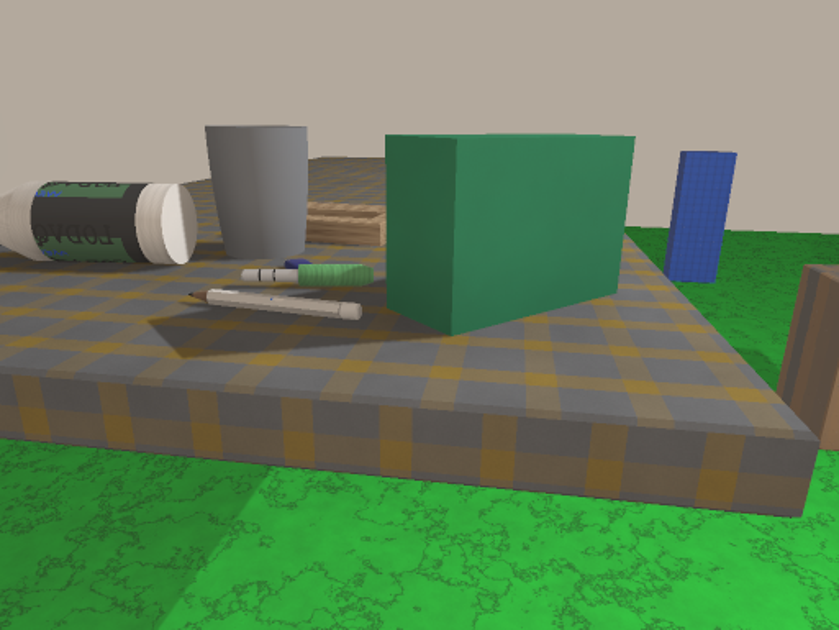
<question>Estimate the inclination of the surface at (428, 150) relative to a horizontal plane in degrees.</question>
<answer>90</answer>
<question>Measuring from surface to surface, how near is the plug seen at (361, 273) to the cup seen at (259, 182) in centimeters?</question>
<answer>5.9</answer>
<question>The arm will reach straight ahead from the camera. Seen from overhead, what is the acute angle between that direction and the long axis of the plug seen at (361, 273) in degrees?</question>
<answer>87</answer>
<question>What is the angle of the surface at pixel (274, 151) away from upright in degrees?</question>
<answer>2</answer>
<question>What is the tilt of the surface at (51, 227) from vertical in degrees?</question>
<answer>2</answer>
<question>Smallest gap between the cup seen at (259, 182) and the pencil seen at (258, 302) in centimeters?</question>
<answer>9.0</answer>
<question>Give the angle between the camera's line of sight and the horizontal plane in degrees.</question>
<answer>18</answer>
